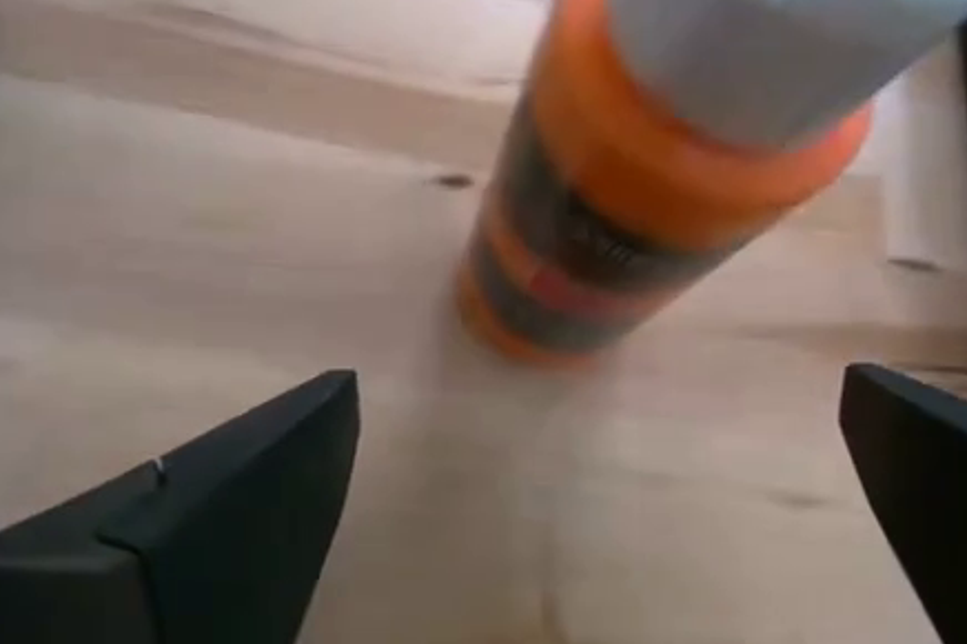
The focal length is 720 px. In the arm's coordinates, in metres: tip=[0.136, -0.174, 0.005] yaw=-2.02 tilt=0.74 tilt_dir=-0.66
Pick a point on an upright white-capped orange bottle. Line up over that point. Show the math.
Upright white-capped orange bottle: at (655, 158)
Where the gripper would land: (575, 418)
Gap right in the picture ~ -0.010 m, after correcting for the viewing angle (in raw pixels, the point is right of the landing spot)
Gap up in the picture ~ 0.012 m
Picture right, in the arm's axes = (cos(yaw), sin(yaw)) = (cos(-2.02), sin(-2.02)) = (-0.434, -0.901)
Picture up, in the arm's axes = (-sin(yaw), cos(yaw)) = (0.901, -0.434)
Move = gap right * picture right + gap up * picture up = -0.010 * (-0.434, -0.901) + 0.012 * (0.901, -0.434) = (0.015, 0.004) m
Target = tip + move = (0.136, -0.174) + (0.015, 0.004) = (0.151, -0.170) m
Length of the move = sqrt(0.015**2 + 0.004**2) = 0.016 m
Lined up to begin with (within 0.02 m)? 0.016 < 0.02, so yes
